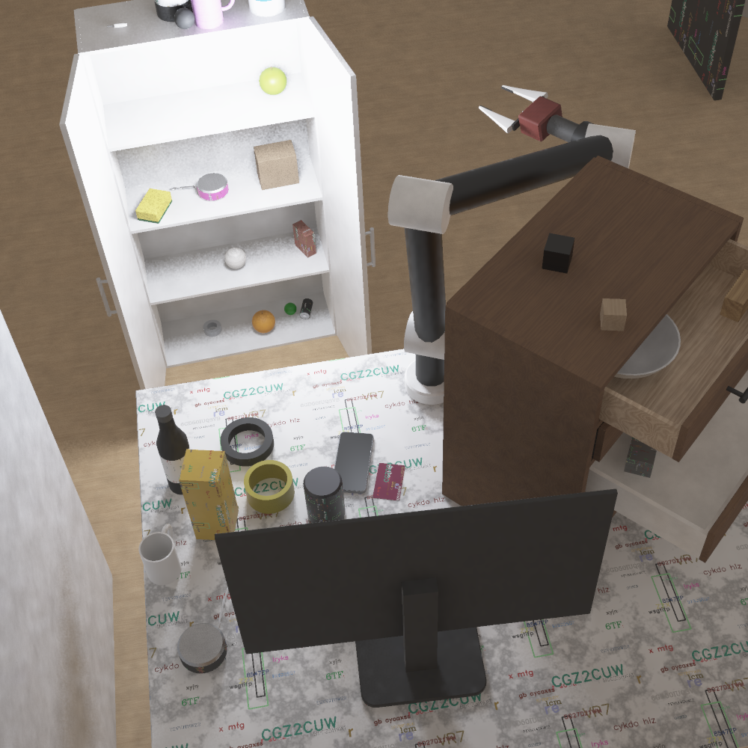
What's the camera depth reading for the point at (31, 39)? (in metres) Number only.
4.64
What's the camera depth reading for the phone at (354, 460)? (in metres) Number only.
2.25
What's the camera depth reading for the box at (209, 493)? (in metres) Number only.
2.02
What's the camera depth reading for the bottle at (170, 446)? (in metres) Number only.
2.11
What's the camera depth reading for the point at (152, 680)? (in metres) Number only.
1.97
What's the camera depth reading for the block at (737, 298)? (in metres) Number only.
1.86
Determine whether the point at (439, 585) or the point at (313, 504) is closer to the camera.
point at (439, 585)
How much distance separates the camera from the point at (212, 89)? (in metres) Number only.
2.93
